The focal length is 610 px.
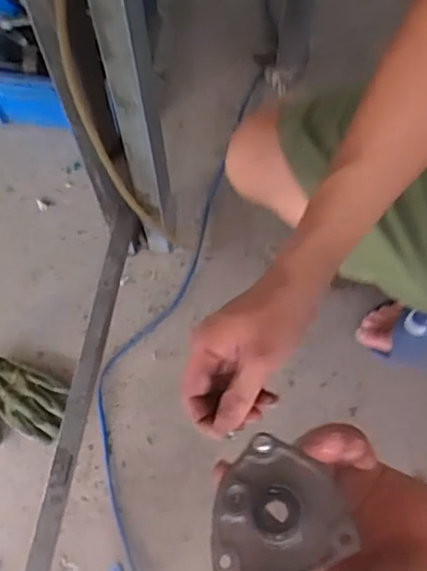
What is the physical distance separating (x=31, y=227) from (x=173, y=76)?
1.288 feet

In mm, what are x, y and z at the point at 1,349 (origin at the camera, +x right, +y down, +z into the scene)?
(-348, 105, 1007)

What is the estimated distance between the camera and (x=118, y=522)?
87.4cm

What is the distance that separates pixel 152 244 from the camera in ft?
3.422

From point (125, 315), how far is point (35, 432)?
24.0 centimetres

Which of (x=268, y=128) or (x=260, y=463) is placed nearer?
(x=260, y=463)

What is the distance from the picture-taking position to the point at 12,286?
1.039m

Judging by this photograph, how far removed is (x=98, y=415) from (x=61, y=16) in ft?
1.949

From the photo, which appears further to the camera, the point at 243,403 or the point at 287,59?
the point at 287,59

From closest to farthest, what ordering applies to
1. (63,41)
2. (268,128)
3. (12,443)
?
(63,41), (268,128), (12,443)

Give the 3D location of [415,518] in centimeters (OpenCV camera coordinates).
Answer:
(10.6, 12.2, 31.3)

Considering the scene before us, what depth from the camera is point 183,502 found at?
0.888 meters

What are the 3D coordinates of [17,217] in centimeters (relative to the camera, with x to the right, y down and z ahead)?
(-34.9, -11.9, 110.2)

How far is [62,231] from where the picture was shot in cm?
109.9

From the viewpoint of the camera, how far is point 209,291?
102.9 centimetres

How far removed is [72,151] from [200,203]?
0.272 m

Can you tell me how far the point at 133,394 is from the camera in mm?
968

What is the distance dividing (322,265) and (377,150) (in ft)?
0.297

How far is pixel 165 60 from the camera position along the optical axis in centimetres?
116.9

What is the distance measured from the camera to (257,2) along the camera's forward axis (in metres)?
1.308

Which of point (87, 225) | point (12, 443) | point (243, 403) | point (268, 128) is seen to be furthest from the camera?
point (87, 225)

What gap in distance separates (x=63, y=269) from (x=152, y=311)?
18.0cm
